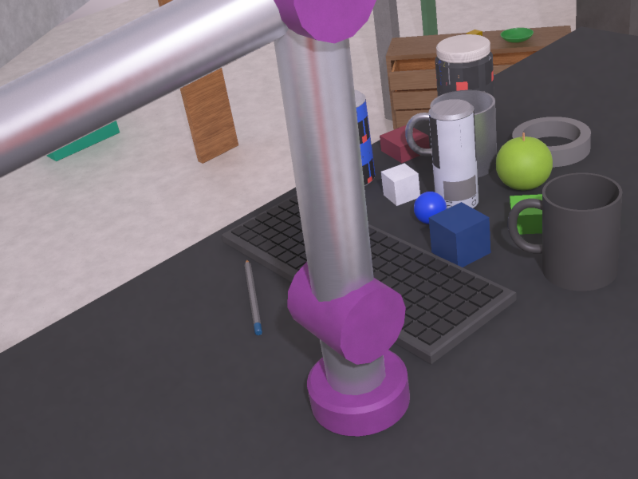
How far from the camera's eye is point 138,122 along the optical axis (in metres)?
3.820

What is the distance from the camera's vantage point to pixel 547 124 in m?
1.159

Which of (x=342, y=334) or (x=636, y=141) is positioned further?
(x=636, y=141)

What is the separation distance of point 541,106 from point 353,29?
2.471ft

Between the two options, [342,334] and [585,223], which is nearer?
[342,334]

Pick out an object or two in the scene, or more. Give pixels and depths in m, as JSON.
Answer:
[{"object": "mug", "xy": [576, 233], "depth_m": 0.836}, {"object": "ball", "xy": [428, 206], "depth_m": 0.997}]

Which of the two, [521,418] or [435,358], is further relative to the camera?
[435,358]

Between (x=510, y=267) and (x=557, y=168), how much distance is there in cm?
23.2

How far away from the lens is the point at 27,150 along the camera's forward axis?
55.9 centimetres

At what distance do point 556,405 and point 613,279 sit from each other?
0.199 metres

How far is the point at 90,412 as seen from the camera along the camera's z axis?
82.4cm

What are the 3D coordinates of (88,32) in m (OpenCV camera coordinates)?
(-1.420, -1.277, 5.138)

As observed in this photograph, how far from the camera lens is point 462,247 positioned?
924mm

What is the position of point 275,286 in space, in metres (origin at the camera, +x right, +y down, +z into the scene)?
(-0.050, 0.054, 0.960)

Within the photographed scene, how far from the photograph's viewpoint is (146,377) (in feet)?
2.812

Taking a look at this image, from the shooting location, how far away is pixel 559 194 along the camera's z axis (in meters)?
0.891

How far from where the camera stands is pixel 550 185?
87.6cm

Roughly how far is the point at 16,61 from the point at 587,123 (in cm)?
433.5
